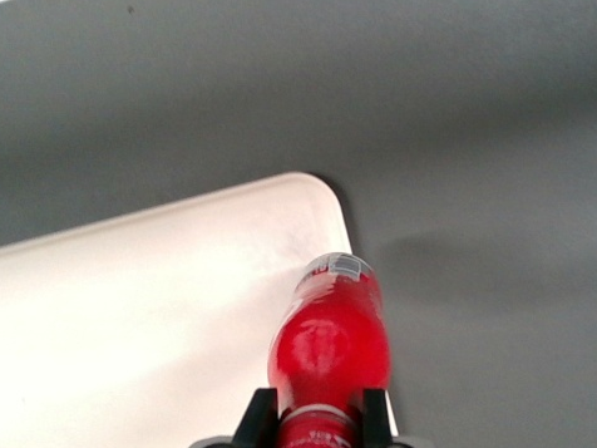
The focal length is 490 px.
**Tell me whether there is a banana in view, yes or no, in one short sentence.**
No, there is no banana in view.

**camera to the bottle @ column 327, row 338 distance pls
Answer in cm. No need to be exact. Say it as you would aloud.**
sixteen centimetres

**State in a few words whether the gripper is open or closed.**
Closed around a red object

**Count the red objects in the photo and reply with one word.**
One

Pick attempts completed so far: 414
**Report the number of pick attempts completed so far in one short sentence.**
So far, 414 pick attempts have been completed.

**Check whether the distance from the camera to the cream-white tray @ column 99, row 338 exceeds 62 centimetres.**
no

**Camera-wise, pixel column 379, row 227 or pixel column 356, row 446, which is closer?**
pixel column 356, row 446

